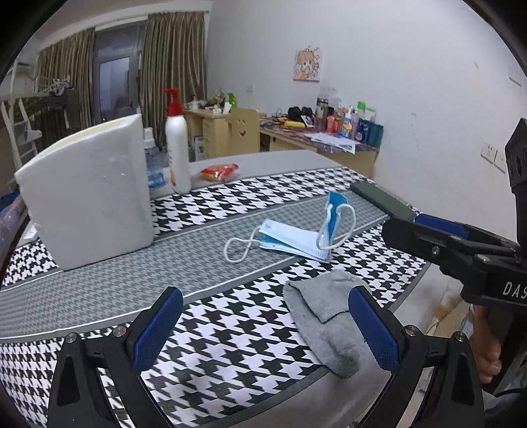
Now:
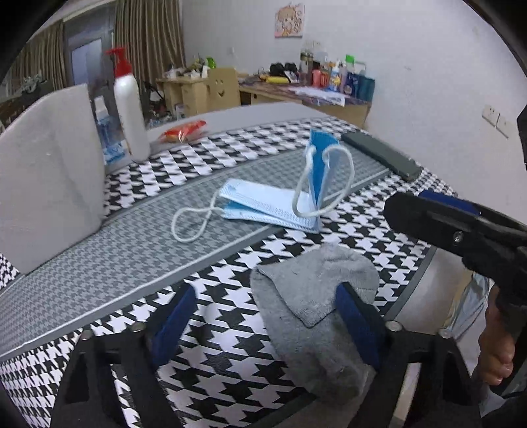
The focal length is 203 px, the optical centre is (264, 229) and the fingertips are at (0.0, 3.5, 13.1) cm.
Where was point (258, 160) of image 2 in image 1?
[284, 205]
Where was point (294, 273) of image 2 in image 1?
[313, 287]
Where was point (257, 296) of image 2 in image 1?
[287, 301]
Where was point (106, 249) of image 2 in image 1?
[160, 261]
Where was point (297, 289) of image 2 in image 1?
[316, 297]
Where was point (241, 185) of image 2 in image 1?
[274, 225]
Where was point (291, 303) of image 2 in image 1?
[311, 305]
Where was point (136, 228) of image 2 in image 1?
[188, 248]
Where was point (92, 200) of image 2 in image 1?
[149, 219]
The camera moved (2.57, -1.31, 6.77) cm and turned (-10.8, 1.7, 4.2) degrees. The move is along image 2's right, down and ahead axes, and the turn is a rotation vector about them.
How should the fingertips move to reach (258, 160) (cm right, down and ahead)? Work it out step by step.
Same point in image 1: (284, 205)
Lens distortion: small
Without the rotation = (284, 205) rotated by (10.8, -1.7, -4.2) degrees = (275, 164)
Parallax in x = 275 - 258 = 17 px
Pixels from centre = 275 - 264 = 11 px
Depth = (focal length * move right - pixels from centre * move ahead) / parallax = (203 * 2.57 - 11 * 6.77) / 17 = (521.71 - 74.47) / 17 = 447.24 / 17 = 26.3 cm
Right of the camera: about -0.9 cm
Down from the camera: about -9.3 cm
Offset = (right, down, depth) - fingertips = (-0.9, -9.3, 26.3) - (0.0, 3.5, 13.1) = (-0.9, -12.8, 13.2) cm
Would the fingertips close on that exact spot? no
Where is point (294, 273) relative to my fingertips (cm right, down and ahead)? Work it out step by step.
Same point in image 1: (313, 287)
Lens distortion: too large to triangulate
Depth: about 13.9 cm
Right of the camera = (x - centre x) * depth / focal length = (294 - 264) * 13.9 / 203 = 2.1 cm
Down from the camera = (y - centre y) * depth / focal length = (273 - 229) * 13.9 / 203 = 3.0 cm
Offset = (right, down, depth) - fingertips = (2.1, 3.0, 13.9) - (0.0, 3.5, 13.1) = (2.1, -0.5, 0.8) cm
Would the fingertips close on that exact spot? maybe
